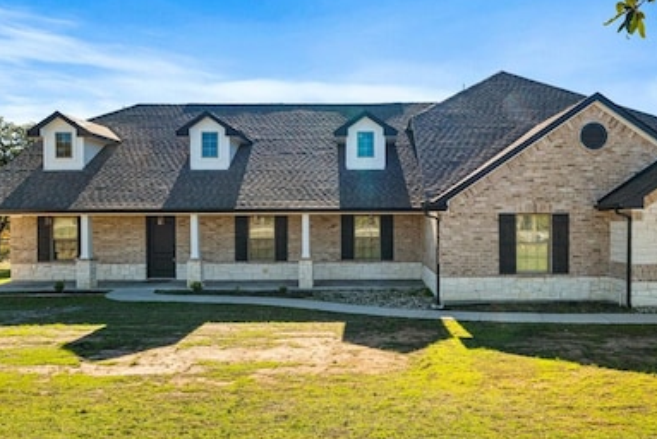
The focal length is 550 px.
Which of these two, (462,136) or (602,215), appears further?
(462,136)

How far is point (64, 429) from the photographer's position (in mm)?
6930

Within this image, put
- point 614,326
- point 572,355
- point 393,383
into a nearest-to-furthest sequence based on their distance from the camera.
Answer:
point 393,383, point 572,355, point 614,326

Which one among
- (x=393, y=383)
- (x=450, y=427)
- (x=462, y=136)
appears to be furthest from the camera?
(x=462, y=136)

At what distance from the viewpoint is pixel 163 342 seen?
1192cm

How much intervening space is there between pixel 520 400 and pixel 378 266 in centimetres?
1295

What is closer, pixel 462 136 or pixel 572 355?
pixel 572 355

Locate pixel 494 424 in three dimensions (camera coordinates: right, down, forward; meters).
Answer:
(2.08, 2.54, 6.73)

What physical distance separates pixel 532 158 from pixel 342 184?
23.4 feet

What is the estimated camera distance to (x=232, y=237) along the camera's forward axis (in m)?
21.2

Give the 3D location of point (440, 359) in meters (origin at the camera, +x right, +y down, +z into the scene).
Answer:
(2.08, 2.59, 10.12)

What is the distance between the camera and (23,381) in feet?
30.0

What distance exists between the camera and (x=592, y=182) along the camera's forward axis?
16143 millimetres

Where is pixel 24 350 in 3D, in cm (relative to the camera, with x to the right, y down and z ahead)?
(-597, 259, 1138)

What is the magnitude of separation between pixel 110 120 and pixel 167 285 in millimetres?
9258

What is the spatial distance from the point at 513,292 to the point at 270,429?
1138 cm

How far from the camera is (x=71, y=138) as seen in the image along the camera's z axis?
2242cm

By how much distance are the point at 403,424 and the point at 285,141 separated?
700 inches

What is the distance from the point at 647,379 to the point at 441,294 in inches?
308

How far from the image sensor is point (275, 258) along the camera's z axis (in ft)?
69.1

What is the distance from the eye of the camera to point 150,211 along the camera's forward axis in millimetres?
20095

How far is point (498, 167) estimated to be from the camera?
52.9ft

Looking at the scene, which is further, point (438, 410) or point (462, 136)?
point (462, 136)
